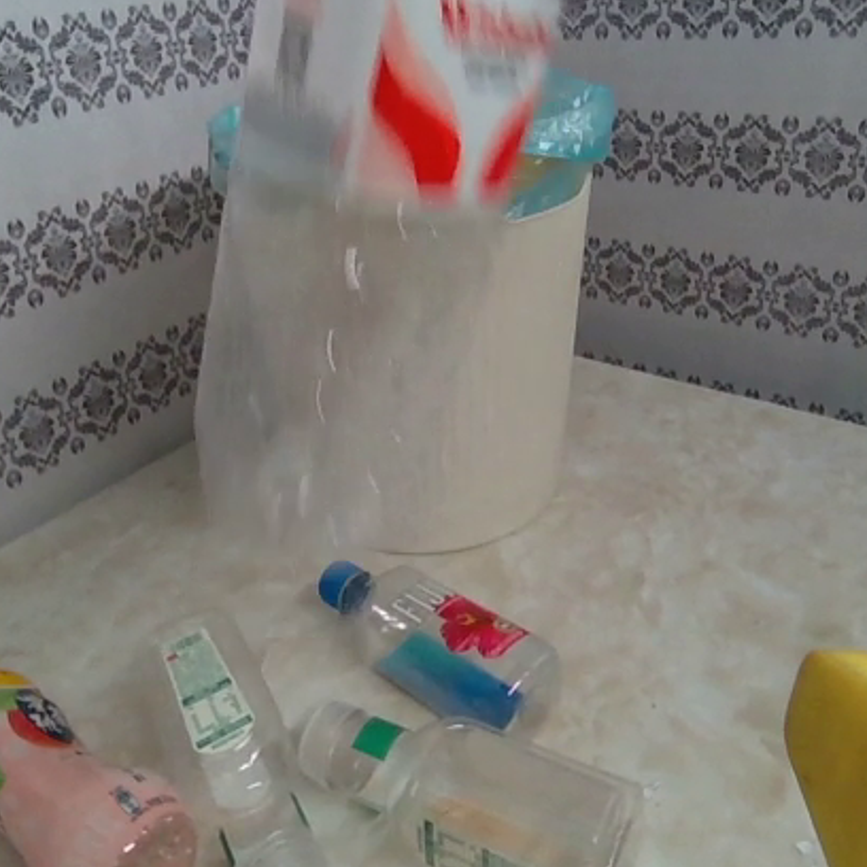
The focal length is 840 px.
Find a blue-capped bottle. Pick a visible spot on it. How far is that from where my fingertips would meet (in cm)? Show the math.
Where the fingertips would meet: at (373, 686), depth ≈ 9.4 cm
Blue-capped bottle: at (468, 661), depth ≈ 44.4 cm
Forward = object depth − fingertip depth = 44.4 − 9.4 = 35.0 cm
Right of the fingertips ≈ 5.4 cm
Down from the fingertips ≈ 11.5 cm
Straight-line distance = √(forward² + right² + down²) = √(35.0² + 5.4² + 11.5²) = 37.2 cm
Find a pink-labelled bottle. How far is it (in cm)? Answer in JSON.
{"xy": [90, 821], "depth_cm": 36.0}
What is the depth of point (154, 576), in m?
0.61
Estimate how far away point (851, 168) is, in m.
0.70
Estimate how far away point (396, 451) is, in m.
0.56
